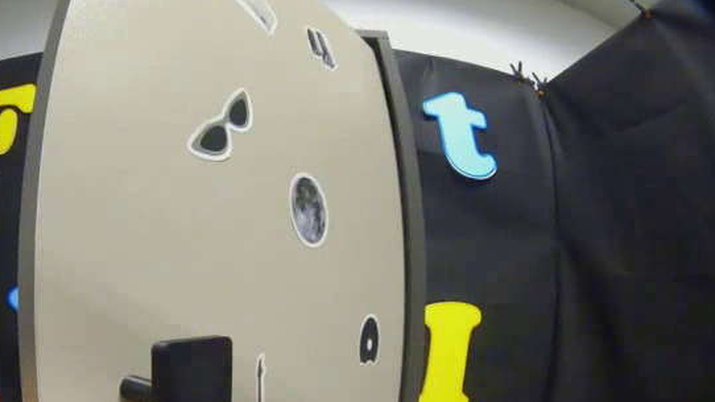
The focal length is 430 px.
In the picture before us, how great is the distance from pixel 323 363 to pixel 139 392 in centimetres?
14.7

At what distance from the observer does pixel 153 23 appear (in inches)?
6.72

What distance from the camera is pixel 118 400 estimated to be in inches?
4.28

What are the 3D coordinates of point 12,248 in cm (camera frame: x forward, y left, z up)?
(68.8, 74.0, -8.0)

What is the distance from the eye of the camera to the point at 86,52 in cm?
13.1

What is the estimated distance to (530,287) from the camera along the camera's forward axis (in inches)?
39.53

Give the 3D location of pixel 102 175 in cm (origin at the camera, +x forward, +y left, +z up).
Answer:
(12.7, 8.6, 1.4)

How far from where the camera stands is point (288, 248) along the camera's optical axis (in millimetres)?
227

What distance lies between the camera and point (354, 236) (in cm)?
30.8

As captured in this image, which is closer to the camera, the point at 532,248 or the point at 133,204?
the point at 133,204

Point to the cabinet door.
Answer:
[191, 253]

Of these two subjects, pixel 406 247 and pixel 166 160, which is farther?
pixel 406 247

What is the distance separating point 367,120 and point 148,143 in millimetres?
260

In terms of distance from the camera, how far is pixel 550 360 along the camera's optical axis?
975 mm

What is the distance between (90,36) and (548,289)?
1114 mm

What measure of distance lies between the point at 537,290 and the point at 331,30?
89.1 centimetres

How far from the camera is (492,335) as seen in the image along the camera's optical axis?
37.24 inches

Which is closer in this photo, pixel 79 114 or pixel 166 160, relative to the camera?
pixel 79 114
